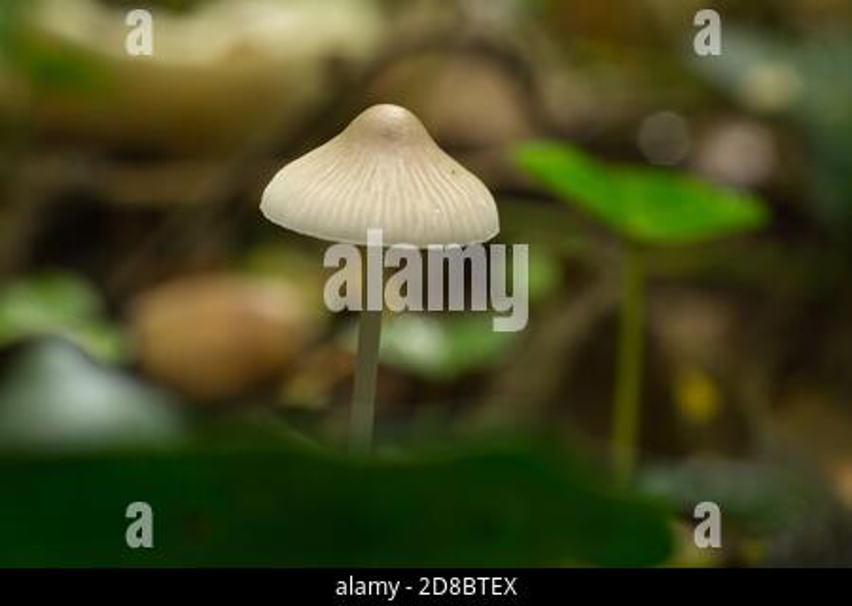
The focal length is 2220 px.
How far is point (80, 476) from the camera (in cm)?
15.5
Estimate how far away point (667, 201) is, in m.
0.285
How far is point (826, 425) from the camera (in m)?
0.380
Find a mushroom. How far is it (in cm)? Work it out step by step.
Position in the image: (387, 203)
Opposite edges: (356, 449), (390, 105)
Apparent span = √((390 - 356)² + (449 - 105)²) = 346 px
Physical span ≈ 3.3 cm
Distance = focal length · physical span / apparent span = 2220 · 3.3 / 346 = 21.2 cm
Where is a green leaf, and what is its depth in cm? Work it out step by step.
Position in the image: (640, 197)
Opposite edges: (515, 160), (760, 224)
Apparent span = √((760 - 515)² + (224 - 160)²) = 253 px
Physical span ≈ 3.2 cm
Distance = focal length · physical span / apparent span = 2220 · 3.2 / 253 = 28.1 cm
